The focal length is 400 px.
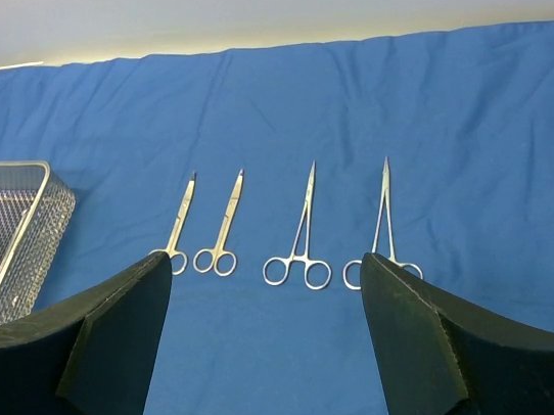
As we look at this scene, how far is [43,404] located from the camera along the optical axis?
0.217ft

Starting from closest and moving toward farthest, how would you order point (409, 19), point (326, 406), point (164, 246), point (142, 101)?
point (326, 406), point (164, 246), point (409, 19), point (142, 101)

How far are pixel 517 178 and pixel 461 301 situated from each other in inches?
14.99

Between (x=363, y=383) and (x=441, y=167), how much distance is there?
23.9 centimetres

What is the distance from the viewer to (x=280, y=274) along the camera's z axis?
0.425 m

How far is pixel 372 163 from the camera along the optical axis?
1.521ft

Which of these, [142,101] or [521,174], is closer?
[521,174]

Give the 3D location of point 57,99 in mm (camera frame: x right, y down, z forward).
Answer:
(-368, -181, 659)

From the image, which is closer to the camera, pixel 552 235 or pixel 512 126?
pixel 552 235

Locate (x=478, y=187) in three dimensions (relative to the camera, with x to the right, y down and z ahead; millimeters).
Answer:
(209, -21, 419)

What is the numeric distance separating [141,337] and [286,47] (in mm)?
551

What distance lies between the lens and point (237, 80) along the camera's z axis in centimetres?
58.0

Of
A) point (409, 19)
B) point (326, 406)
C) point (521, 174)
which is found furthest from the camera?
point (409, 19)

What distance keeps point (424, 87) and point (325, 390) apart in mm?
367

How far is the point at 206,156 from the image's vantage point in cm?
52.5

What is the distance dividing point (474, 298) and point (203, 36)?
531 mm

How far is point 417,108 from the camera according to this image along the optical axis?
48.4 cm

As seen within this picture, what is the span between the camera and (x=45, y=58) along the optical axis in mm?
735

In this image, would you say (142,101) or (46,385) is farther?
(142,101)

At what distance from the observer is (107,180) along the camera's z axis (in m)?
0.546

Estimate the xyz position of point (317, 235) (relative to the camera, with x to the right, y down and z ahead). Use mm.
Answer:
(43, 30, 437)

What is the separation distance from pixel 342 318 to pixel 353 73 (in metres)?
0.323

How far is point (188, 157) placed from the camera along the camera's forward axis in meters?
0.531
